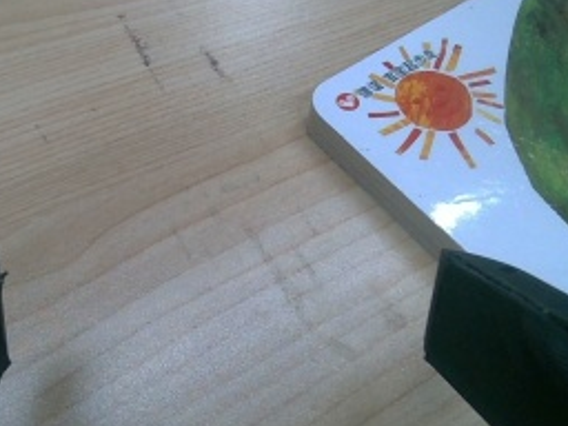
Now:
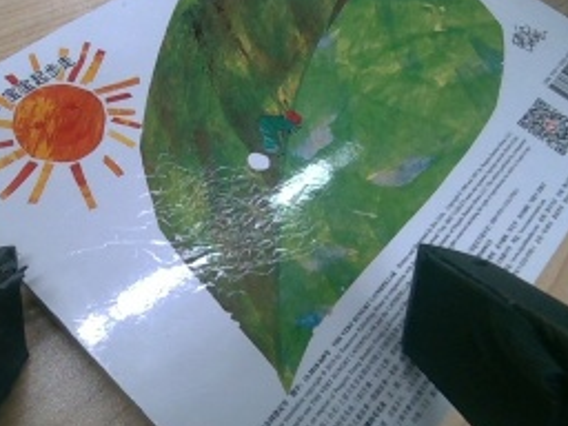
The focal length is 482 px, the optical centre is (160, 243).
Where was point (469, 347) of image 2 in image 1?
on the gripper
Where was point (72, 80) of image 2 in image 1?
[437, 68]
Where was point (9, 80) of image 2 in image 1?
[387, 66]
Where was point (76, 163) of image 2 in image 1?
[453, 132]
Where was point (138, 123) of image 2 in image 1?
[500, 104]
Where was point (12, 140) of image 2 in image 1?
[398, 111]
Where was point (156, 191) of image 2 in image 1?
[525, 159]
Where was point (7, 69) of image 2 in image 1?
[384, 57]
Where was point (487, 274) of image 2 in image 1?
on the gripper
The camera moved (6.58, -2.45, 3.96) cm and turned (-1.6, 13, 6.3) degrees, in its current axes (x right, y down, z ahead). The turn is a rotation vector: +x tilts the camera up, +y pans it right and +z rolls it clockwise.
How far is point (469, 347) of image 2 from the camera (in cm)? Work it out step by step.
In image 1: it moves with the camera, so can't triangulate
Estimated depth ≈ 7.4 cm
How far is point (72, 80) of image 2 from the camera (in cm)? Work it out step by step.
In image 1: (437, 68)
Lens distortion: small
Corrected for the turn = (437, 68) rotated by (1.6, -13, -6.3) degrees = (289, 48)
Disparity in x = 289 - 72 = 217 px
Pixels from centre = 289 - 160 = 129 px
Depth = (focal length * move right - pixels from centre * move ahead) / disparity = (482 * 6.58 - 129 * 3.96) / 217 = (3171.56 - 510.84) / 217 = 2660.72 / 217 = 12.3 cm
